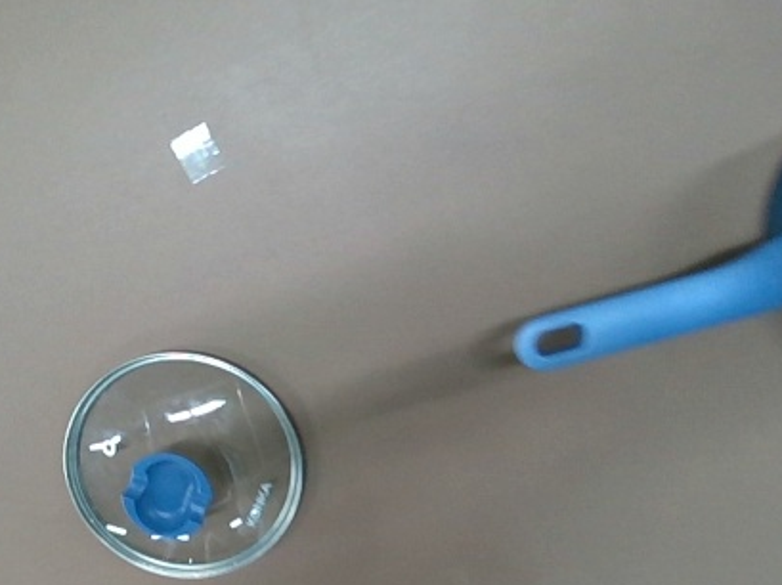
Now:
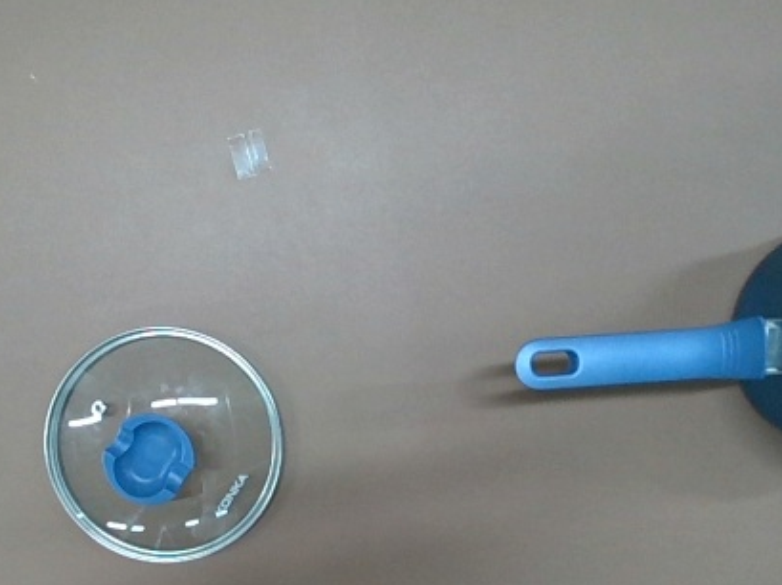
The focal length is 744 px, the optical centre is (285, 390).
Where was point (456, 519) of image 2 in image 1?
[490, 485]
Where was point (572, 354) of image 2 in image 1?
[578, 327]
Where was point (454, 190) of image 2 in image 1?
[427, 144]
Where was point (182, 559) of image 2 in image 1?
[225, 569]
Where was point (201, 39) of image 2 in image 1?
[118, 37]
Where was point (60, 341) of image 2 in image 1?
[56, 385]
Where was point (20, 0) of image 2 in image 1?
out of view
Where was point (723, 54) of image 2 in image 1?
out of view
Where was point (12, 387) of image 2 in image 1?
[22, 438]
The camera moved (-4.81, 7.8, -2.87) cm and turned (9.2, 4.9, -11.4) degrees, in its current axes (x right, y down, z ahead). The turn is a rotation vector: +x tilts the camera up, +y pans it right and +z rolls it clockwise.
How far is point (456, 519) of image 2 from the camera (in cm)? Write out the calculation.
In image 1: (490, 485)
Lens distortion: small
Corrected for the turn = (490, 485) rotated by (-9.2, -4.9, 11.4) degrees = (395, 640)
Disparity in y = 640 - 519 = 121 px
Pixels from centre = 640 - 390 = 250 px
Depth = (focal length * move down - pixels from centre * move ahead) / disparity = (744 * 7.8 - 250 * (-2.87)) / 121 = (5803.2 - (-717.5)) / 121 = 6520.7 / 121 = 53.9 cm
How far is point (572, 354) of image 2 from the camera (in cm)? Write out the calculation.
In image 1: (578, 327)
Lens distortion: small
Corrected for the turn = (578, 327) rotated by (-9.2, -4.9, 11.4) degrees = (503, 498)
Disparity in y = 498 - 354 = 144 px
Pixels from centre = 498 - 390 = 108 px
Depth = (focal length * move down - pixels from centre * move ahead) / disparity = (744 * 7.8 - 108 * (-2.87)) / 144 = (5803.2 - (-309.96)) / 144 = 6113.16 / 144 = 42.5 cm
